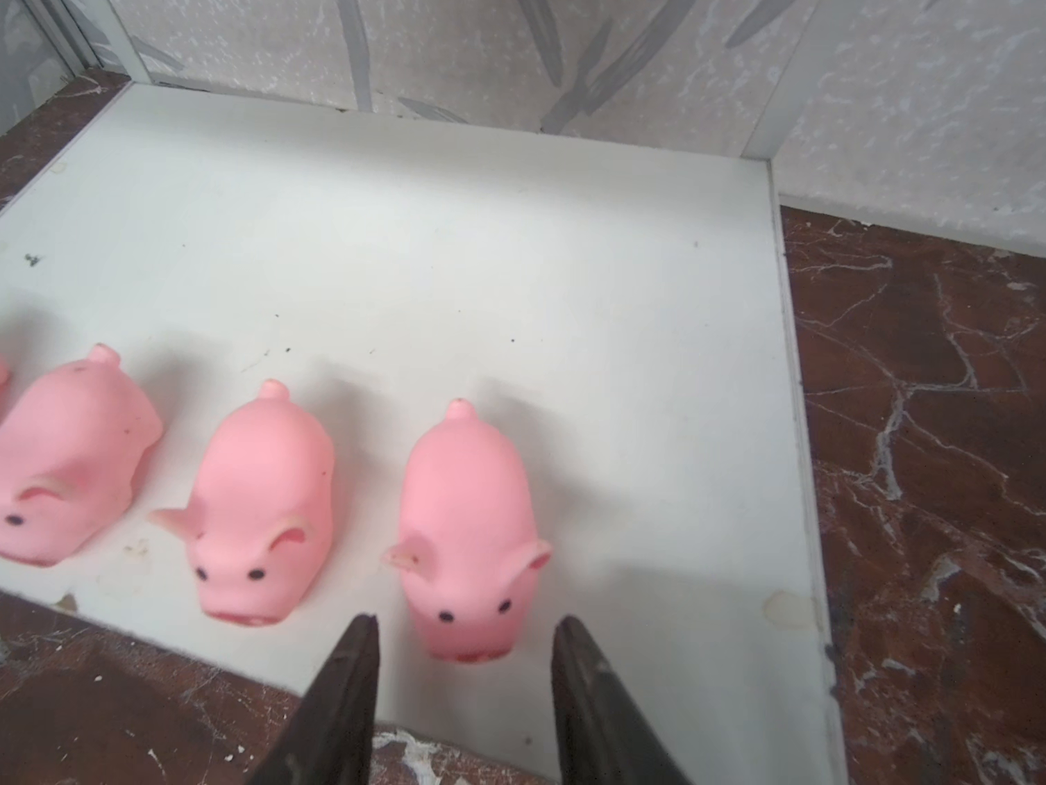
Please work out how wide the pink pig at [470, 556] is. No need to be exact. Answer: Around 31 mm, I'd say.
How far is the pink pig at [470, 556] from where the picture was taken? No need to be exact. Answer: The camera is 91 mm from the pink pig at [470, 556].
